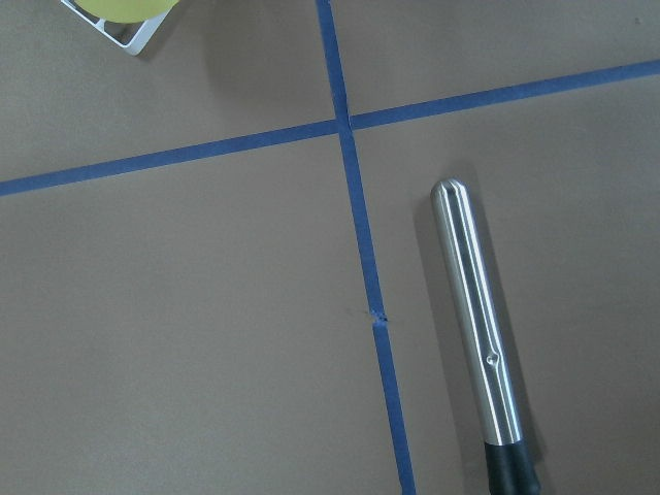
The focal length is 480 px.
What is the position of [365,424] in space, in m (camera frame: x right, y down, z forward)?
(0.024, 0.121, 0.332)

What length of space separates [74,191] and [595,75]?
14.53 inches

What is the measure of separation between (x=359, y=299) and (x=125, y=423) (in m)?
0.188

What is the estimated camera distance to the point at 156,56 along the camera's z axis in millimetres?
337

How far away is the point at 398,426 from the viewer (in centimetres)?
33.1

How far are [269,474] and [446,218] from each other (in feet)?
0.707

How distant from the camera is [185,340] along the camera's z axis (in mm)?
338

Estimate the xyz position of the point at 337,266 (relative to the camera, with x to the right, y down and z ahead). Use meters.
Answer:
(0.005, 0.011, 0.332)

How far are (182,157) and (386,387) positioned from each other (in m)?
0.214

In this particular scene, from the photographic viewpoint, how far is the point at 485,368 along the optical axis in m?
0.312

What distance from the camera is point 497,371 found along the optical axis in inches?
12.28

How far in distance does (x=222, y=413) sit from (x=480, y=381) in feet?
0.583

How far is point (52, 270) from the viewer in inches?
13.48

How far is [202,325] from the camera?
1.107 feet

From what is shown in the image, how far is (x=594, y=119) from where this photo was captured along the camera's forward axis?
0.323 meters

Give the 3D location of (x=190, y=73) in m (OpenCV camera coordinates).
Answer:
(-0.098, -0.124, 0.336)

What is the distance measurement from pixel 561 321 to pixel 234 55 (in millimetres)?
290

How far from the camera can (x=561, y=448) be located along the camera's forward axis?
12.84 inches
